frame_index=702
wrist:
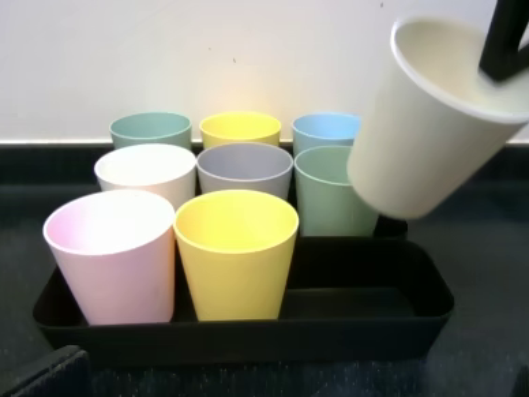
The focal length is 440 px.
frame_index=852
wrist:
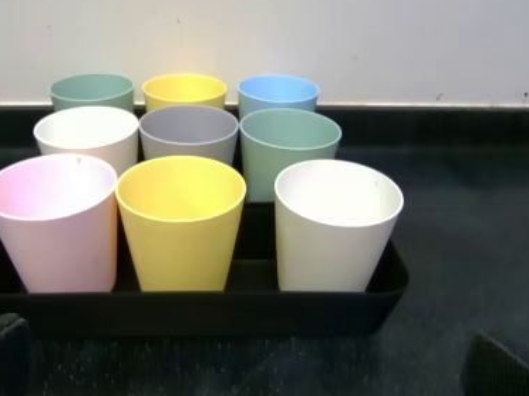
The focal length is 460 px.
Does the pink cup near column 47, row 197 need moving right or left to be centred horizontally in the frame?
right
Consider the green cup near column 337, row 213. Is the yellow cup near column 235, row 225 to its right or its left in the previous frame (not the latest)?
left
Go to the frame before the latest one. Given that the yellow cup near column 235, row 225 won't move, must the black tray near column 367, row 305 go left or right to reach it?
left
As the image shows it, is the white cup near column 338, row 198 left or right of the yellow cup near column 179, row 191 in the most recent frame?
right
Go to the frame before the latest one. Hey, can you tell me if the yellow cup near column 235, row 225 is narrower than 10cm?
yes
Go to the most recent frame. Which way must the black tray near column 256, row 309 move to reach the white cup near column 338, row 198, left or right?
right
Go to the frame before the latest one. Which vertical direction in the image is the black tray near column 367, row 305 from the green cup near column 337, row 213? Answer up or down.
down
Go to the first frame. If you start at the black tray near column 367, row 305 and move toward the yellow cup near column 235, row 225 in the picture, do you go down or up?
up
